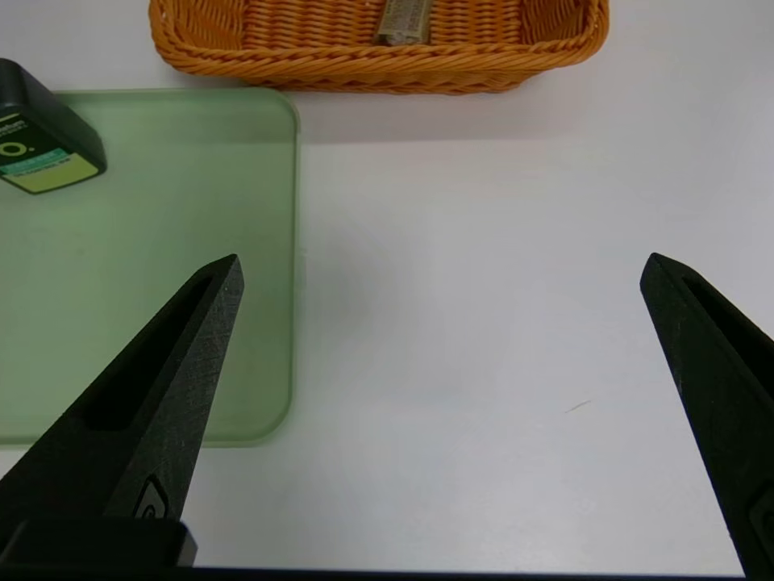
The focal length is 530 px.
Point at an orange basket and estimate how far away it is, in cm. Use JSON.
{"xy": [264, 29], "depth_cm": 42.2}
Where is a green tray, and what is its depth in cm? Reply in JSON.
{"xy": [27, 279], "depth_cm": 38.8}
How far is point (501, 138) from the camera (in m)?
0.415
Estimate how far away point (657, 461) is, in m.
0.364
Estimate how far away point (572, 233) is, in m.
0.399
